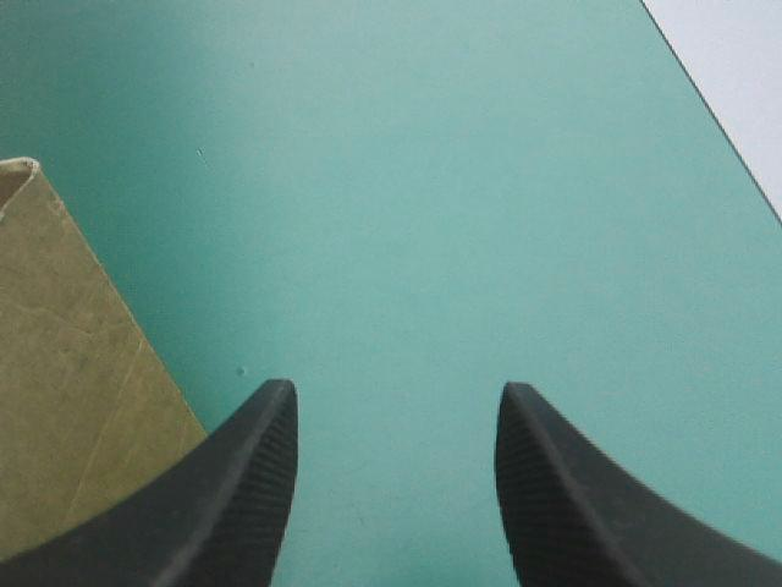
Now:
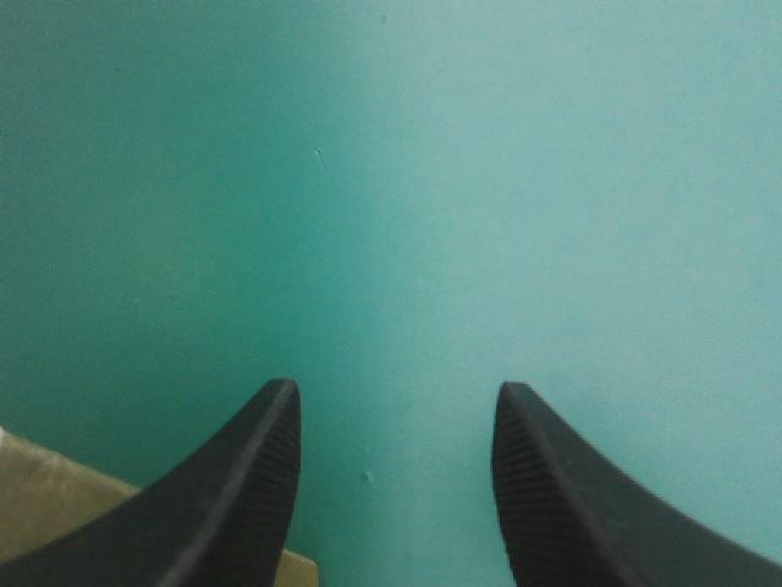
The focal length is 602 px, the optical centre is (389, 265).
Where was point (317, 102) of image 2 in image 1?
[198, 118]
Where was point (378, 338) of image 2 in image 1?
[250, 274]
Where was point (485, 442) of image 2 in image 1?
[336, 335]
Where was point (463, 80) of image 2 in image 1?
[312, 104]
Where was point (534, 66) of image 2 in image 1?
[362, 96]
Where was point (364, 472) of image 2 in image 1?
[241, 369]
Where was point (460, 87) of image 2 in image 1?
[309, 108]
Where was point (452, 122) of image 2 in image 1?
[305, 130]
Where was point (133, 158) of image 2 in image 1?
[32, 160]
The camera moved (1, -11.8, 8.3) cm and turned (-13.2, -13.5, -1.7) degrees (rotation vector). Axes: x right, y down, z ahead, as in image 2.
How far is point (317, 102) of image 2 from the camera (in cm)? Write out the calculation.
In image 1: (198, 118)
Lens distortion: small
Without the rotation = (198, 118) rotated by (13.2, 13.5, 1.7) degrees = (343, -34)
Disparity in y = -34 − 102 = -136 px
Pixels from centre = -34 − 265 = -299 px
Depth = (focal length × move down − pixels from centre × move ahead) ÷ disparity = (602 × (-11.8) − (-299) × 8.3) ÷ (-136) = (-7103.6 − (-2481.7)) ÷ (-136) = -4621.9 ÷ (-136) = 34.0 cm
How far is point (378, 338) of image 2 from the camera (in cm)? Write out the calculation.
In image 1: (250, 274)
Lens distortion: small
Without the rotation = (250, 274) rotated by (13.2, 13.5, 1.7) degrees = (395, 132)
Disparity in y = 132 − 338 = -206 px
Pixels from centre = 132 − 265 = -133 px
Depth = (focal length × move down − pixels from centre × move ahead) ÷ disparity = (602 × (-11.8) − (-133) × 8.3) ÷ (-206) = (-7103.6 − (-1103.9)) ÷ (-206) = -5999.7 ÷ (-206) = 29.1 cm
